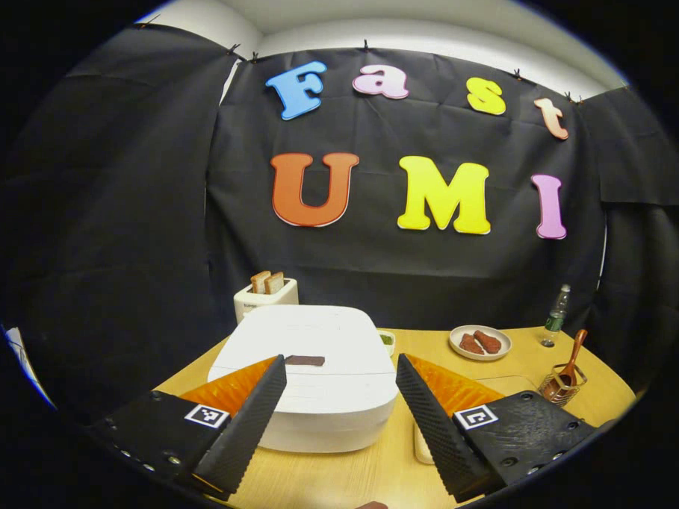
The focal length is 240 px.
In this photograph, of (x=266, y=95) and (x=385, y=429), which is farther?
(x=266, y=95)

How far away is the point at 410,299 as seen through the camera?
80.7 centimetres

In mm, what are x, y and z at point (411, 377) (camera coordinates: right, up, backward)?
(38, -75, -108)

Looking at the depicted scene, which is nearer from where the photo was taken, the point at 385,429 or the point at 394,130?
the point at 385,429

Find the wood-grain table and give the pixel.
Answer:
(352, 476)

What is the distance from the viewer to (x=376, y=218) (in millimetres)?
803

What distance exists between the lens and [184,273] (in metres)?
0.719

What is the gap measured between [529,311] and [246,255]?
3.827ft

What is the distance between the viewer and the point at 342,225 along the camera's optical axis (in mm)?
812

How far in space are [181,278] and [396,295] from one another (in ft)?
2.541

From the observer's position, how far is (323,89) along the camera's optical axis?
745 mm

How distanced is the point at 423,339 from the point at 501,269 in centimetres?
42.3

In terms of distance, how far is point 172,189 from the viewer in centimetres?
64.5

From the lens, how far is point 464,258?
76.4 cm

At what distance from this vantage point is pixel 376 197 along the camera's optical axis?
0.795 meters

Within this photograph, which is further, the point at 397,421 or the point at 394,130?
the point at 394,130

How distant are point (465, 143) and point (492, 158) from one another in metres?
0.127

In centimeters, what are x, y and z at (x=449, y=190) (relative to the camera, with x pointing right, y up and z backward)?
(39.2, 26.3, -76.4)
